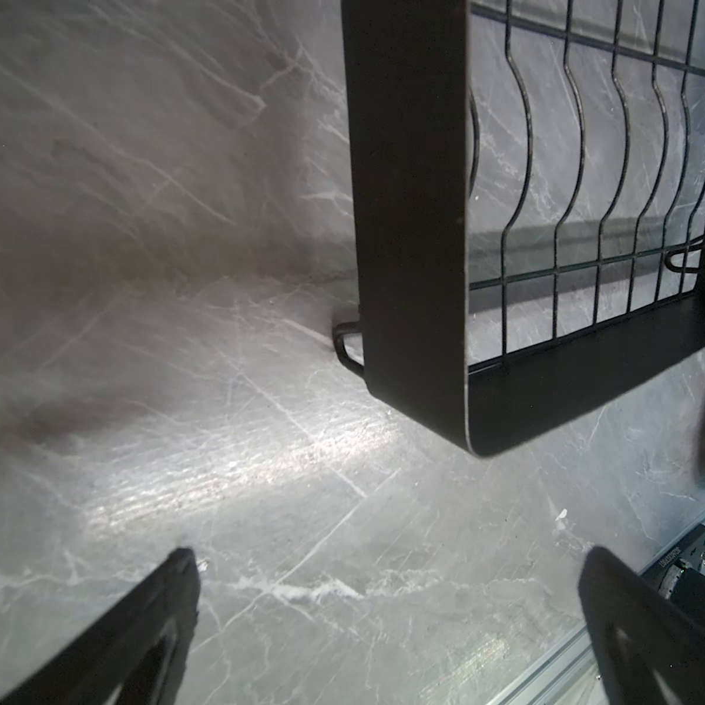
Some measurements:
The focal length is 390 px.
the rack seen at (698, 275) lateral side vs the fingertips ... Right
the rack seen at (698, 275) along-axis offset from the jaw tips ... 213 millimetres
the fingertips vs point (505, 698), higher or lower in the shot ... Higher
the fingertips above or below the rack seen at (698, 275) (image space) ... Below
